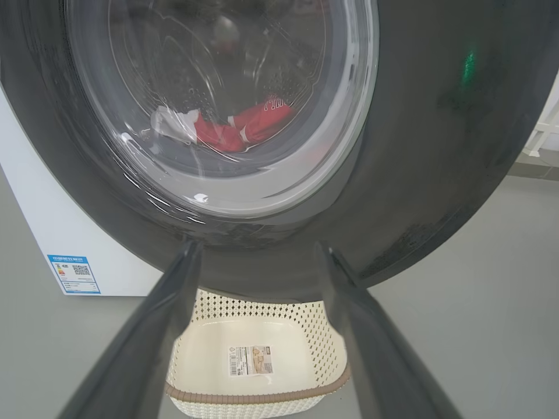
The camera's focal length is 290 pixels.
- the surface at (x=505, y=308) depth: 68 centimetres.
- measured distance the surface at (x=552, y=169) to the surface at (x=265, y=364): 151 centimetres.
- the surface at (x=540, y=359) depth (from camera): 58 centimetres.
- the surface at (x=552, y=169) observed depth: 127 centimetres.
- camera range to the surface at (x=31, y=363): 42 centimetres.
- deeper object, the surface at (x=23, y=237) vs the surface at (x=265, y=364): The surface at (x=23, y=237).
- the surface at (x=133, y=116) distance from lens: 37 centimetres.
